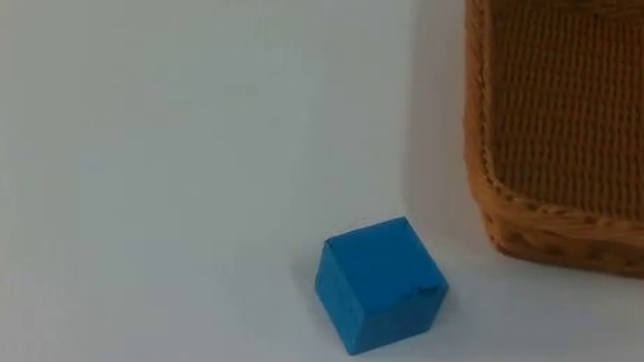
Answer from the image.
Q: narrower than 0.05 meters, the blue cube? Answer yes or no.
A: no
